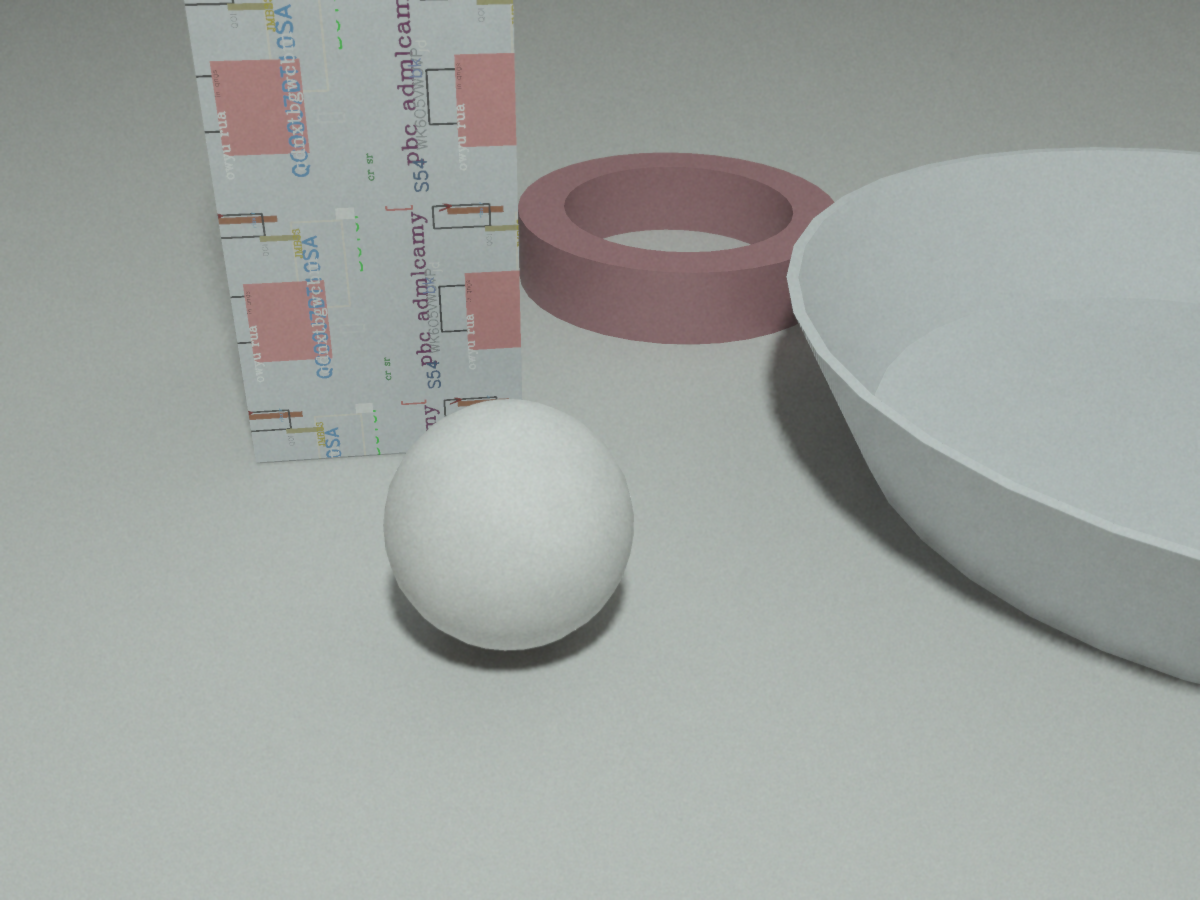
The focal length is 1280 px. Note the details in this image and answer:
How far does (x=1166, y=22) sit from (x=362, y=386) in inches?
24.32

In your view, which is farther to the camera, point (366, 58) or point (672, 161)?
point (672, 161)

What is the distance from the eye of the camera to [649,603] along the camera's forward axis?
0.939 feet

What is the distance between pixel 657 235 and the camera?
0.47m

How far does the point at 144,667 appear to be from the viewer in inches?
10.49

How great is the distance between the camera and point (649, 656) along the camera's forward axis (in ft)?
0.89

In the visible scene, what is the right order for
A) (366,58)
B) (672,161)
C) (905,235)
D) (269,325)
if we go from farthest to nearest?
(672,161)
(905,235)
(269,325)
(366,58)

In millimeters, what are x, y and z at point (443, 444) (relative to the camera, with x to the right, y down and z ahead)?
(-31, -1, 250)

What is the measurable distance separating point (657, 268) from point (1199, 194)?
0.18m

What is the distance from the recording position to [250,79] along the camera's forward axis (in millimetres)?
281

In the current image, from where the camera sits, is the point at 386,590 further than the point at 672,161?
No

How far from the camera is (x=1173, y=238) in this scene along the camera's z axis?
1.357 feet

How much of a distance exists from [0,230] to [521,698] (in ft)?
1.02

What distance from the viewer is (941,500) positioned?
27.5cm

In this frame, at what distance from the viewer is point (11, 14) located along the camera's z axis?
72.6cm

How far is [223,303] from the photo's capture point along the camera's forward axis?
1.355ft

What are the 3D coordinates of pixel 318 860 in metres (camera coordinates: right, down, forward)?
(-0.050, 0.072, 0.225)

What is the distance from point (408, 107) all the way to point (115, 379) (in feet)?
0.45

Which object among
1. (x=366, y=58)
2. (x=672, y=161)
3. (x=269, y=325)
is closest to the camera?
(x=366, y=58)

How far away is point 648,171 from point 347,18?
194 millimetres

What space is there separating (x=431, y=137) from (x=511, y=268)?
38mm

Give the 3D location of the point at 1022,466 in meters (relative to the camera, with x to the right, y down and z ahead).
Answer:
(0.109, 0.004, 0.329)

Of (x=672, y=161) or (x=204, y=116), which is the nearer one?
(x=204, y=116)
